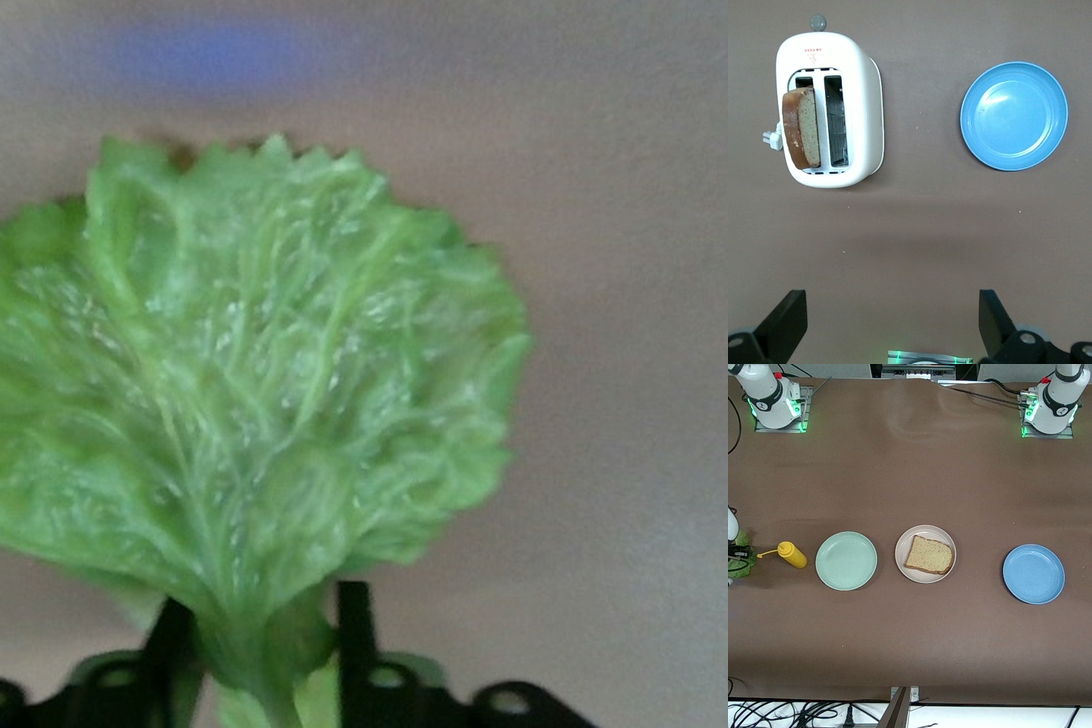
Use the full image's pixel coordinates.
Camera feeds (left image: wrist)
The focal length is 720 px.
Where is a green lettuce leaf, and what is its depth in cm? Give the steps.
Location: (189, 399)
Edge pixels: (45, 559), (347, 153)
Size in the image = sqrt((347 - 45)^2 + (559 - 153)^2) = 506 px
Physical size ≈ 8.5 cm
Depth = focal length * physical size / size in the image = 720 * 8.5 / 506 = 12.1 cm
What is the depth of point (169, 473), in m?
0.121
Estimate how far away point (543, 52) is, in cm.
10.8
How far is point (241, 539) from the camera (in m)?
0.124
